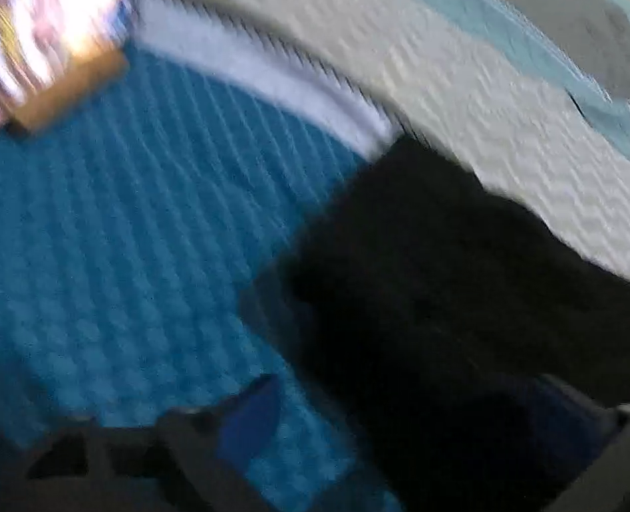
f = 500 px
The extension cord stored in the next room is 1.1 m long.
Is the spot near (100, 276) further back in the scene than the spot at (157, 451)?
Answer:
yep
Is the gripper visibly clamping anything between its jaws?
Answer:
No, the jaws are apart and nothing is visibly clamped between them.
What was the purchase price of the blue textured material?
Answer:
The photo cannot show that.
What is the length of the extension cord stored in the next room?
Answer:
1.1 m
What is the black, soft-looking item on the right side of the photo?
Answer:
A piece of black fabric.
